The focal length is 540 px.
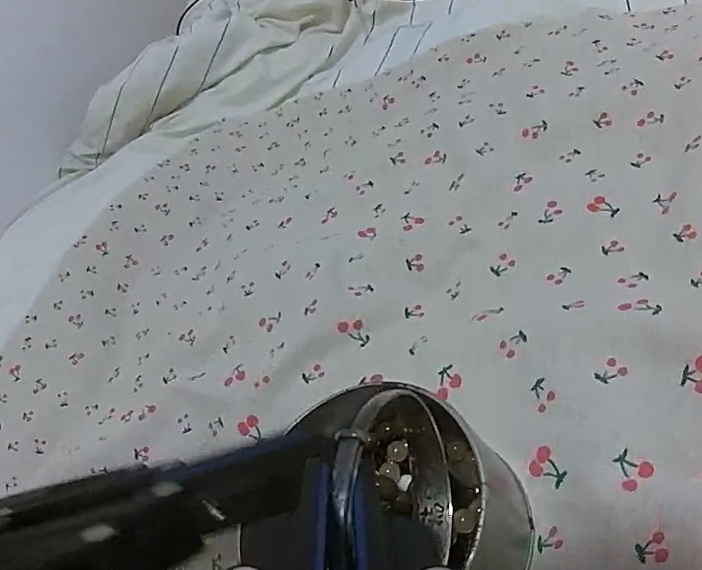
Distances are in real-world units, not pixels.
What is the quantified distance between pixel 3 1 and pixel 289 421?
2.866 ft

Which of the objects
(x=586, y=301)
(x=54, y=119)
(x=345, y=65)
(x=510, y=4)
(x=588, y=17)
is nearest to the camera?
(x=586, y=301)

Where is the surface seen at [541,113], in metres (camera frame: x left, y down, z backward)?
(-0.128, -0.119, -0.334)

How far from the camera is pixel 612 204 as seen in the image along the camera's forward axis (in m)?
0.255

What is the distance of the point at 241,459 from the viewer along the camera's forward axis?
0.136 metres

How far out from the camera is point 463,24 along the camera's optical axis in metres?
0.501

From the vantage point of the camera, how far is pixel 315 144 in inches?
20.23

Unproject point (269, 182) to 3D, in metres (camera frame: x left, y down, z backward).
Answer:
(0.078, -0.101, -0.510)

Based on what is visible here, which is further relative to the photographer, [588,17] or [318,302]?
[588,17]

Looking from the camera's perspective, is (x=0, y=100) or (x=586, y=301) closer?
(x=586, y=301)

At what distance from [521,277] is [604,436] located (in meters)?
0.106

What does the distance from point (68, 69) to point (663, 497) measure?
935 mm

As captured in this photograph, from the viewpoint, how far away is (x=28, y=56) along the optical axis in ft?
2.292

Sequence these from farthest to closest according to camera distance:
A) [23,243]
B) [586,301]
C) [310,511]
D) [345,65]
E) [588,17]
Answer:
[345,65] > [23,243] > [588,17] > [586,301] > [310,511]

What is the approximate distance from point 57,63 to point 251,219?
22.43 inches

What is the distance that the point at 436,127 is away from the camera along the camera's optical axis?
39.6cm

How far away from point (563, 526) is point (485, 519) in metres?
0.044

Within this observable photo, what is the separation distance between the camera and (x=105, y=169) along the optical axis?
642 mm

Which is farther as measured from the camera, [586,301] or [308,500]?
[586,301]

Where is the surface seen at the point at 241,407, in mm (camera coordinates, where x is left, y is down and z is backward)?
(61, 68, -287)

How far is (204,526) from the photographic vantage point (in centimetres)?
12.1

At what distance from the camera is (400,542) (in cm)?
8.7

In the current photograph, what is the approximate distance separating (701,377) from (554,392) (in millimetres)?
60
